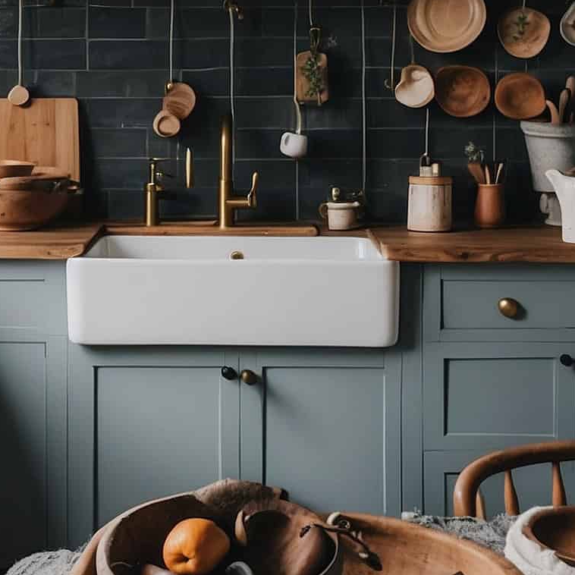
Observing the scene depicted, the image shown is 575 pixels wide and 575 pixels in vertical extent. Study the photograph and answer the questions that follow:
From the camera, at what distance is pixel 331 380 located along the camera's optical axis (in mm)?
2872

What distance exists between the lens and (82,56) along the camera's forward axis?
3351 mm

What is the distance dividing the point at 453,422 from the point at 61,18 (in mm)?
1642

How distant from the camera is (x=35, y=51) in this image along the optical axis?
334cm

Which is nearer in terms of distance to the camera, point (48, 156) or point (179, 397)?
point (179, 397)

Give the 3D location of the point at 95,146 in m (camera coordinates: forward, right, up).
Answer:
(3.40, -0.59, 0.43)

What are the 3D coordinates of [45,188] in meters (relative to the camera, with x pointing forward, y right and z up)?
(3.03, -0.66, 0.27)

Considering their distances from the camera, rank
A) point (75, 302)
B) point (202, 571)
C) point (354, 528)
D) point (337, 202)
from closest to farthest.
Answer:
1. point (202, 571)
2. point (354, 528)
3. point (75, 302)
4. point (337, 202)

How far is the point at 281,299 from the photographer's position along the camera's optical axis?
9.10ft

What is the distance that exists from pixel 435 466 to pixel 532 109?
1159 millimetres

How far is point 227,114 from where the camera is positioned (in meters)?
3.40

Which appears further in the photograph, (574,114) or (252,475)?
(574,114)

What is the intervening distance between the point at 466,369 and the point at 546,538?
1.71 meters

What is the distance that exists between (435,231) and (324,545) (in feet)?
7.62

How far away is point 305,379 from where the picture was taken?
2.87 m

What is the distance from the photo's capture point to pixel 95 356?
2.84m

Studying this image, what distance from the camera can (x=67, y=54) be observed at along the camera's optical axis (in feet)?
11.0

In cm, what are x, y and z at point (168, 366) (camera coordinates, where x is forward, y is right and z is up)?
(285, -30, -19)

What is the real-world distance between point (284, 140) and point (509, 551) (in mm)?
2286

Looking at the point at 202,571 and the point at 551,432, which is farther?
the point at 551,432

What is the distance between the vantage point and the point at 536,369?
2927 millimetres

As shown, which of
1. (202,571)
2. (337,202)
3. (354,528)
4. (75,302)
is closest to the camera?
(202,571)

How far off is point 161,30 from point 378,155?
764 millimetres
